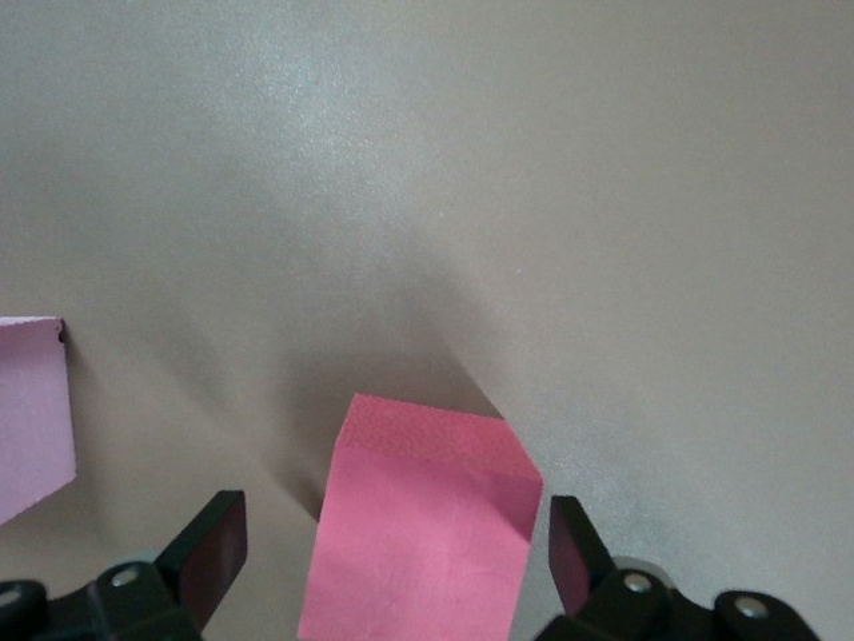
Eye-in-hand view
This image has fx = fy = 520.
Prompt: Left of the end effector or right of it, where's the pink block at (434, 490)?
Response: Right

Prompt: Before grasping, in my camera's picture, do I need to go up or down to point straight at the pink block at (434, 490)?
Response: Up

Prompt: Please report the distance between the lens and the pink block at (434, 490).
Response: 0.144m

